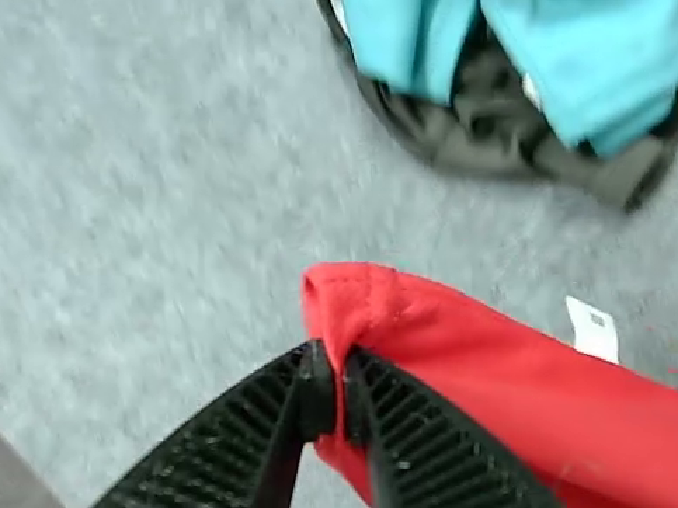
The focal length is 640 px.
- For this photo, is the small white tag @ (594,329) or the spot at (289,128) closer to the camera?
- the small white tag @ (594,329)
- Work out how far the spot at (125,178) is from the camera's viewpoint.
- 33.6 cm
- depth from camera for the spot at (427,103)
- 29.3 cm
